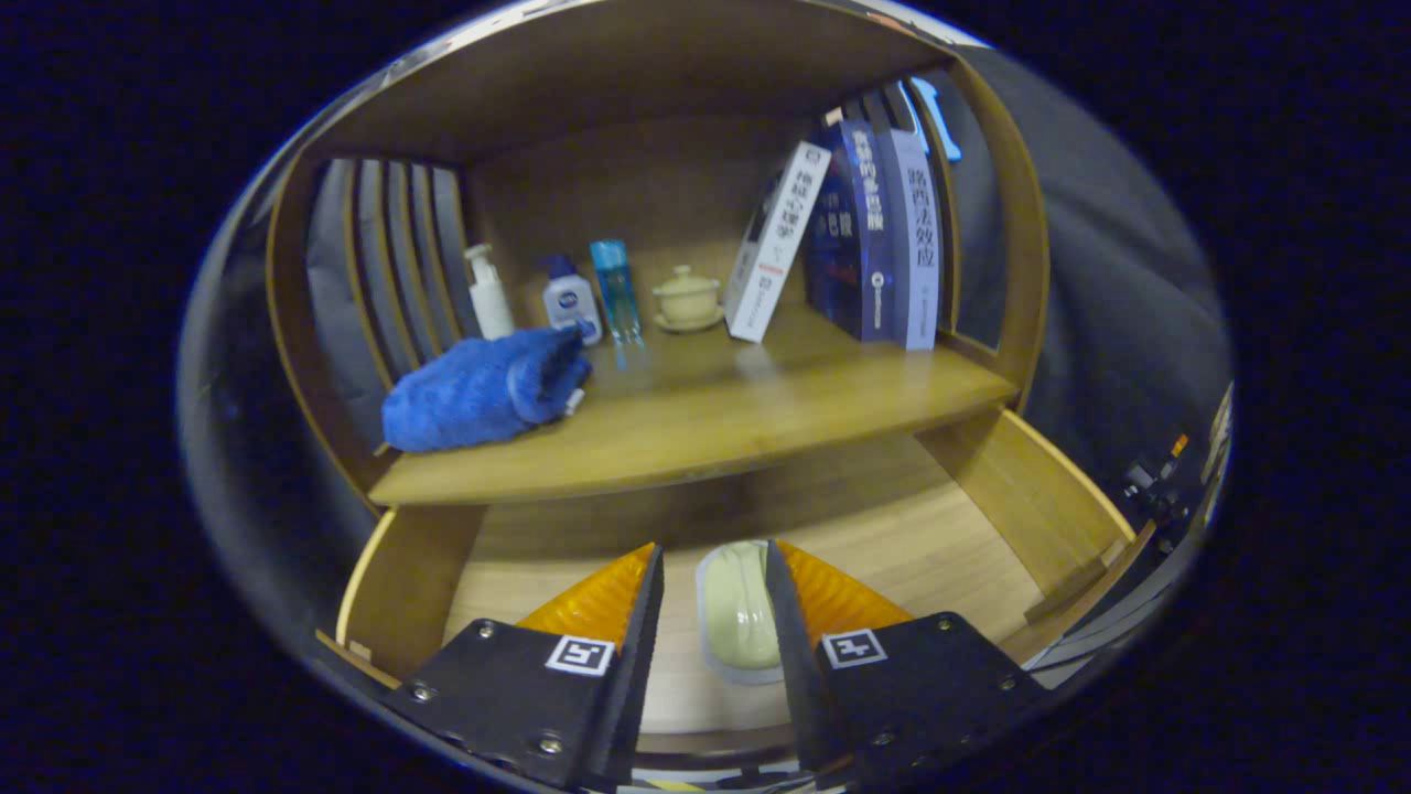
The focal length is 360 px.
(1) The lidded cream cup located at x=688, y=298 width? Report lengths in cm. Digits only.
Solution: 7.1
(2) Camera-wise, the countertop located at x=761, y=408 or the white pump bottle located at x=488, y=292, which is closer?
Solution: countertop
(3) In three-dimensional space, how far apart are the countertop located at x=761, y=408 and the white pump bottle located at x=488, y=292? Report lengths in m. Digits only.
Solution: 0.353
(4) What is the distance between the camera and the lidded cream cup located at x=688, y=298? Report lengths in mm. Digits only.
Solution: 372
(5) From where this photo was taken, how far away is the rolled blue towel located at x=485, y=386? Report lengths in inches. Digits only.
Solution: 8.4
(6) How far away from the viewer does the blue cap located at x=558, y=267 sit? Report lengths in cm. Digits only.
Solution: 36.9
